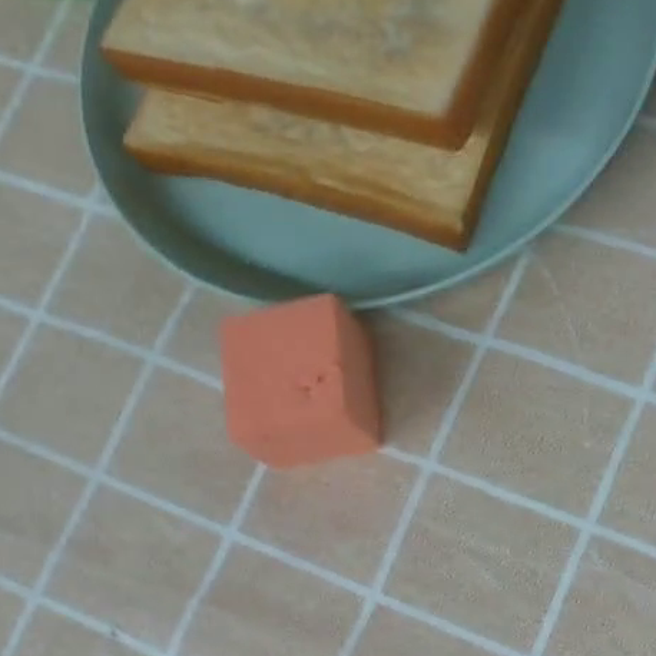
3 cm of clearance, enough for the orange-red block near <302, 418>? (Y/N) N
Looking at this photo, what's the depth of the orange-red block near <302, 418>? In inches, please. Around 13.6 in.
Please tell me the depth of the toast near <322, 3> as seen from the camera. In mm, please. Approximately 367 mm.
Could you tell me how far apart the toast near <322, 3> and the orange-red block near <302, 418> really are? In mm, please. 119 mm or so.
